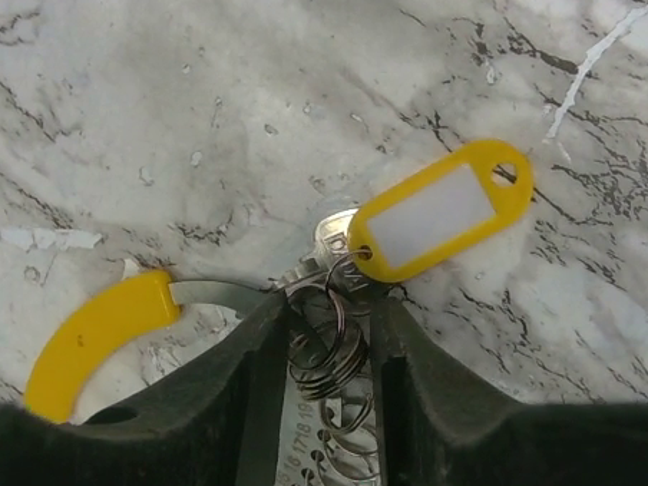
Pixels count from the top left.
point [581, 324] distance to camera - 13.8 cm
camera proximity the curved yellow segment at [96, 340] vs the yellow tag at [442, 211] - the yellow tag
distance camera to point [33, 93] - 16.5 cm
depth reading for point [611, 58] - 11.8 cm
point [296, 448] camera depth - 17.4 cm
point [531, 167] vs point [103, 70] nearer camera - point [531, 167]
